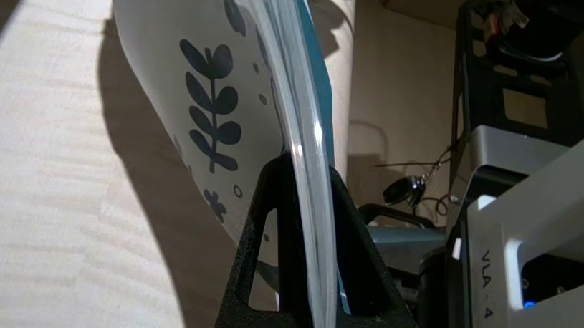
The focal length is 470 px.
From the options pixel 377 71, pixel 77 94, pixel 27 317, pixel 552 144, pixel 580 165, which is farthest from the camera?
pixel 377 71

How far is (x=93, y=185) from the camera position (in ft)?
0.712

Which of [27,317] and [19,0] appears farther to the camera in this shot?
[19,0]

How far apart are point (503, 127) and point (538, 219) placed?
17.4 centimetres

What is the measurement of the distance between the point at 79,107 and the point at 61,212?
0.198 ft

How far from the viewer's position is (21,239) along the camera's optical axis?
0.194 meters

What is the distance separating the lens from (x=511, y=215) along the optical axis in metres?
0.409

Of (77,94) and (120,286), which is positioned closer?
(120,286)

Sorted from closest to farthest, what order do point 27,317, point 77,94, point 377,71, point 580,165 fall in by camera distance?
point 27,317 → point 77,94 → point 580,165 → point 377,71

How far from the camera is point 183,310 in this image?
0.202 metres

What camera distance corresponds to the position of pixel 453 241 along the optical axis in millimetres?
483

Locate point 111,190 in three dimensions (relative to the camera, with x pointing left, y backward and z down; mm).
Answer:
(87, -219, 13)

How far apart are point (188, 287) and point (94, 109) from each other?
10.7 cm

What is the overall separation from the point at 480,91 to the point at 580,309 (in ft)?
0.986

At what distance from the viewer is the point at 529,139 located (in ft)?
1.694

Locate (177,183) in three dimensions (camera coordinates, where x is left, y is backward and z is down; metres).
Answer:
(0.058, -0.231, 0.010)

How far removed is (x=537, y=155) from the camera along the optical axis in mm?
507

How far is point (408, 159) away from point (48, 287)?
1183mm

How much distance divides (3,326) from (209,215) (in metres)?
0.100

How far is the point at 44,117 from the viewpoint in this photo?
0.227m

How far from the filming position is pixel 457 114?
566mm

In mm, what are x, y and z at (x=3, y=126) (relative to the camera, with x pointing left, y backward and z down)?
(141, -218, -19)

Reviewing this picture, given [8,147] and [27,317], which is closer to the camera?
[27,317]
